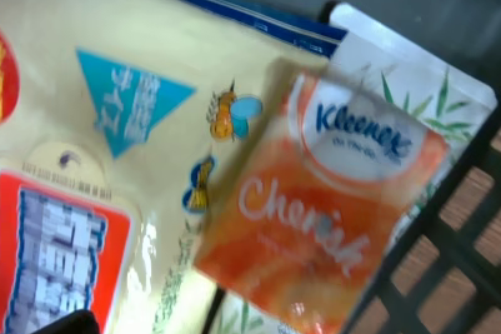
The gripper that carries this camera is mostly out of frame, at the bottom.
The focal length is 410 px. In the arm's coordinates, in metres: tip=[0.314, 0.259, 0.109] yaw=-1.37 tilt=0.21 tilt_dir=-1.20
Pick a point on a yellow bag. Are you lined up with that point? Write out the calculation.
Yellow bag: at (51, 213)
Spot straight below the gripper: (278, 256)
Offset right in the image ≈ -0.068 m
Offset up in the image ≈ 0.010 m
Image right, in the arm's axes = (cos(yaw), sin(yaw)) = (cos(-1.37), sin(-1.37)) = (0.199, -0.980)
Image up, in the arm's axes = (-sin(yaw), cos(yaw)) = (0.980, 0.199)
Move = offset right × image right + offset up × image up = -0.068 × (0.199, -0.980) + 0.010 × (0.980, 0.199) = (-0.004, 0.069) m
Target = tip + move = (0.314, 0.259) + (-0.004, 0.069) = (0.310, 0.328) m
Length of the move = √((-0.004)² + 0.069²) = 0.069 m
Lined up (within 0.02 m)? 0.069 ≥ 0.02, so no
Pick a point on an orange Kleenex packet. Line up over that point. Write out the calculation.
Orange Kleenex packet: at (326, 213)
Spot straight below the gripper: (278, 256)
Offset right in the image ≈ 0.015 m
Offset up in the image ≈ 0.014 m
Image right, in the arm's axes = (cos(yaw), sin(yaw)) = (cos(-1.37), sin(-1.37)) = (0.199, -0.980)
Image up, in the arm's axes = (-sin(yaw), cos(yaw)) = (0.980, 0.199)
Move = offset right × image right + offset up × image up = 0.015 × (0.199, -0.980) + 0.014 × (0.980, 0.199) = (0.017, -0.012) m
Target = tip + move = (0.314, 0.259) + (0.017, -0.012) = (0.331, 0.247) m
Length of the move = √(0.017² + (-0.012)²) = 0.021 m
Lined up before moving (within 0.02 m)? 0.021 ≥ 0.02, so no
